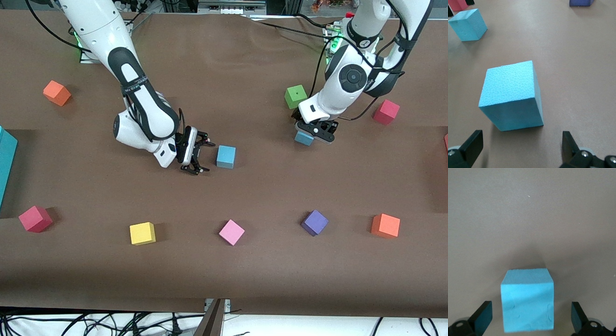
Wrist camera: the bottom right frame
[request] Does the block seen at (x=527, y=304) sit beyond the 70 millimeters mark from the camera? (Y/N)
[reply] Y
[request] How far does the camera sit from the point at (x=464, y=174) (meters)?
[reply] Roughly 0.182 meters from the viewpoint.
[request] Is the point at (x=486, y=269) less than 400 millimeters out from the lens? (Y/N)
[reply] Y
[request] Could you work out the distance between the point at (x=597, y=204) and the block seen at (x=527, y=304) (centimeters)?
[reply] Best guess: 17.1 centimeters.
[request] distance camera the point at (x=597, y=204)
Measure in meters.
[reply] Around 0.195 meters.
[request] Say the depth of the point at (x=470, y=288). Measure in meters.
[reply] 0.206 meters from the camera.
